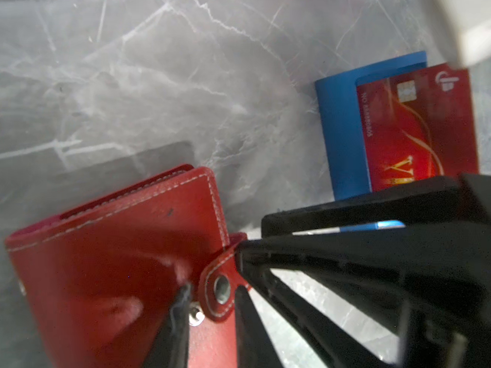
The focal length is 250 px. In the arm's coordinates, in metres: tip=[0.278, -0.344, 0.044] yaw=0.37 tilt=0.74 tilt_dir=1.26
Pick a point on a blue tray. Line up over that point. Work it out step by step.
Blue tray: pixel (339, 131)
Going straight down, the gripper lands at: (209, 288)
Error right in the image ≈ 0.099 m
Error up in the image ≈ 0.070 m
Image right, in the arm's axes = (cos(yaw), sin(yaw)) = (cos(0.37), sin(0.37)) = (0.932, 0.362)
Image up, in the arm's axes = (-sin(yaw), cos(yaw)) = (-0.362, 0.932)
Move = error right * image right + error up * image up = 0.099 * (0.932, 0.362) + 0.070 * (-0.362, 0.932) = (0.067, 0.101) m
Target = tip + move = (0.278, -0.344) + (0.067, 0.101) = (0.345, -0.243) m
Distance to move = sqrt(0.067^2 + 0.101^2) = 0.121 m
Lined up before the move (within 0.02 m)? 0.121 >= 0.02, so no
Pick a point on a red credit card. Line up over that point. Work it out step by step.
Red credit card: pixel (413, 124)
Going straight down, the gripper lands at: (209, 288)
Error right in the image ≈ 0.125 m
Error up in the image ≈ 0.072 m
Image right, in the arm's axes = (cos(yaw), sin(yaw)) = (cos(0.37), sin(0.37)) = (0.932, 0.362)
Image up, in the arm's axes = (-sin(yaw), cos(yaw)) = (-0.362, 0.932)
Move = error right * image right + error up * image up = 0.125 * (0.932, 0.362) + 0.072 * (-0.362, 0.932) = (0.090, 0.112) m
Target = tip + move = (0.278, -0.344) + (0.090, 0.112) = (0.368, -0.232) m
Distance to move = sqrt(0.090^2 + 0.112^2) = 0.144 m
Lined up before the move (within 0.02 m)? 0.144 >= 0.02, so no
